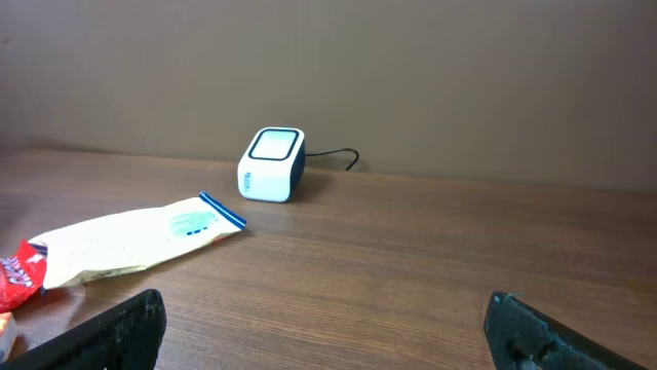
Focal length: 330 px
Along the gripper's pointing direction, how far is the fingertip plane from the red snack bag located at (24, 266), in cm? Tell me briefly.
21.9cm along the approach axis.
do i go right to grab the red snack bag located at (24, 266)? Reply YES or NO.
NO
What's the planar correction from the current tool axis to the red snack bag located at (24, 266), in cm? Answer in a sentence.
You'd move 33.4cm to the left and 16.3cm down.
